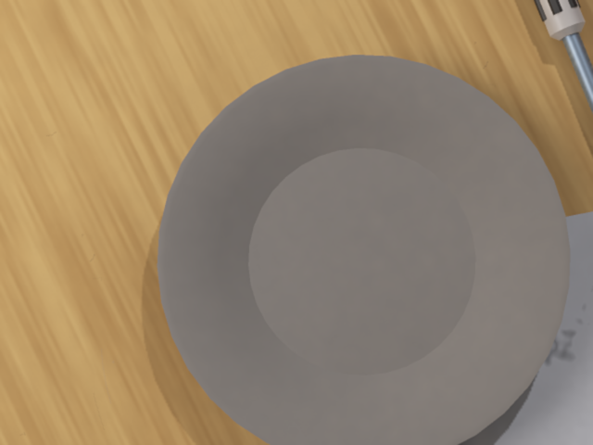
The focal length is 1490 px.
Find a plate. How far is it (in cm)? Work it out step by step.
Pixel: (363, 257)
Opposite edges: (158, 249), (570, 249)
Size in the image = 570 − 158 = 412 px
Actual size ≈ 17.1 cm
Depth = focal length × actual size / size in the image = 1490 × 17.1 / 412 = 61.8 cm
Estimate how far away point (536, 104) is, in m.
0.646
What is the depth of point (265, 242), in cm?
63.6
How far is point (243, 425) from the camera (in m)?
0.612
